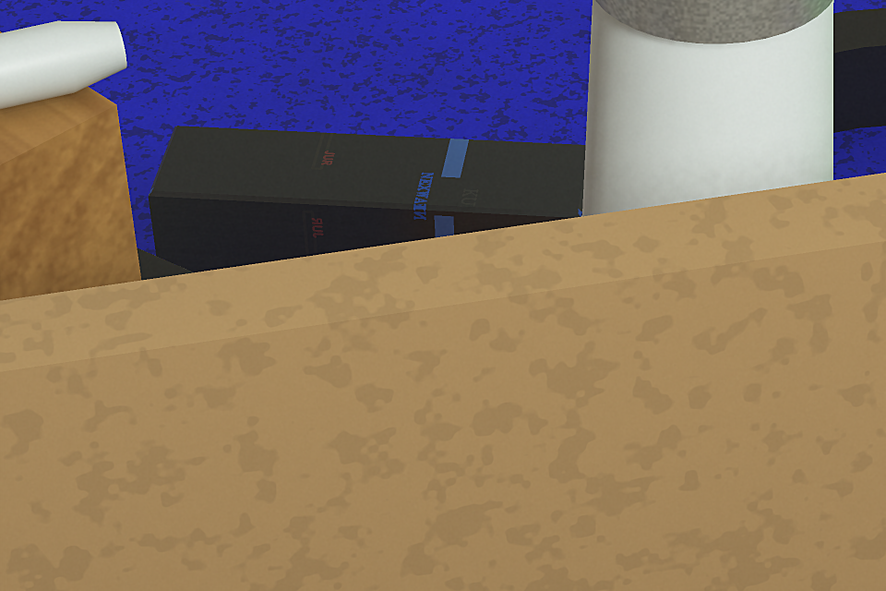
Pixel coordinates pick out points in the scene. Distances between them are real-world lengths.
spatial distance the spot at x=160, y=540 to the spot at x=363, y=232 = 26.9 centimetres
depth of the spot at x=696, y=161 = 31.4 centimetres
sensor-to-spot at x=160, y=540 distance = 26.6 centimetres
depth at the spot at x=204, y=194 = 53.2 centimetres
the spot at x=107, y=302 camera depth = 25.7 centimetres
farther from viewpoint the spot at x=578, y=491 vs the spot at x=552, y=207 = The spot at x=552, y=207
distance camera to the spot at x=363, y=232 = 53.2 centimetres
